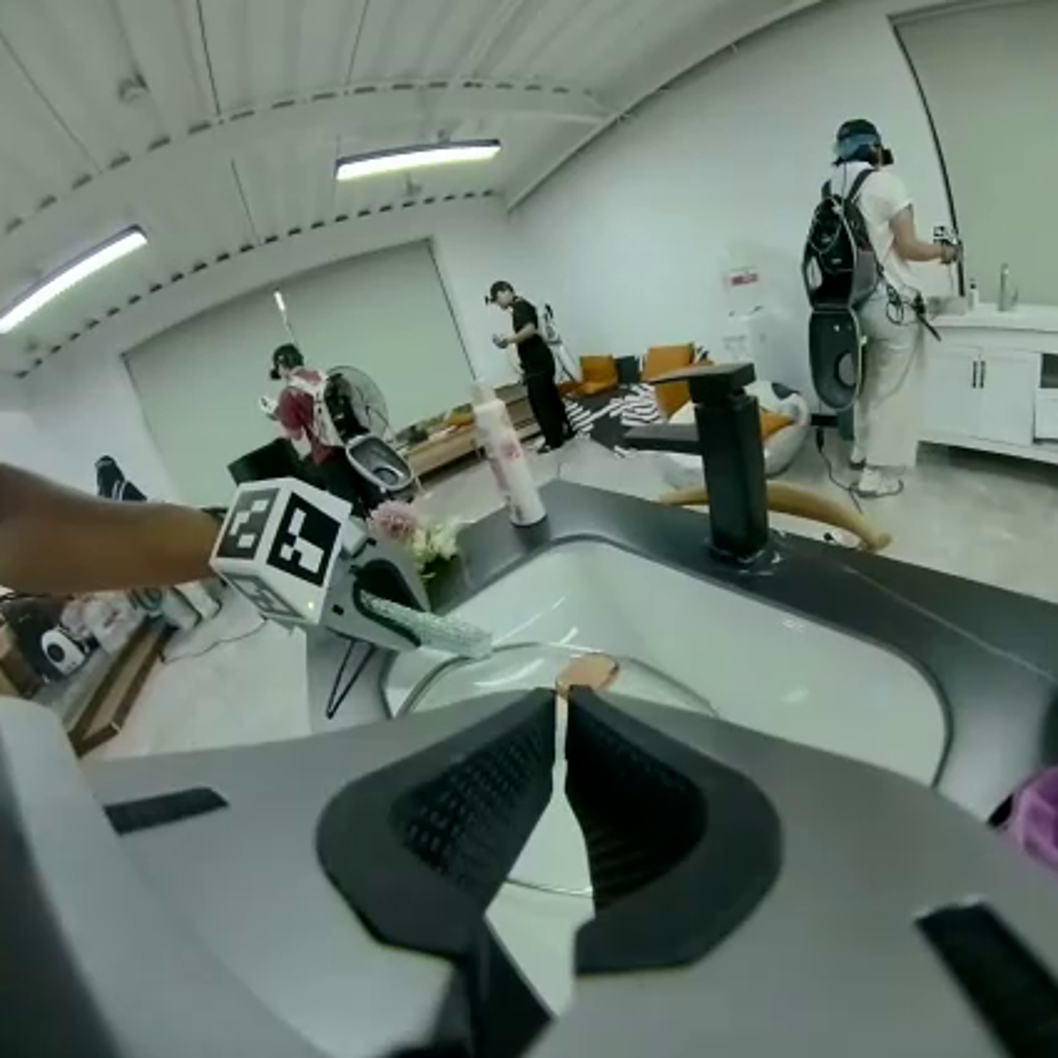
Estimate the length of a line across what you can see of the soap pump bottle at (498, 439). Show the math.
Real size ≈ 21.3 cm
Opposite edges: (475, 383), (532, 521)
Size in pixels = sqrt((532 - 475)^2 + (521 - 383)^2) = 149 px
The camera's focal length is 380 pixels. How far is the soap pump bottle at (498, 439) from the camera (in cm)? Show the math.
Depth = focal length * real size / size in pixels = 380 * 21.3 / 149 = 54.3 cm
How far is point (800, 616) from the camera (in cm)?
27.3
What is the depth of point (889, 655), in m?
0.212
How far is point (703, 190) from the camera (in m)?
2.210
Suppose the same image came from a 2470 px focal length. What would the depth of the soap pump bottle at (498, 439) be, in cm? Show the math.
Depth = focal length * real size / size in pixels = 2470 * 21.3 / 149 = 353.1 cm
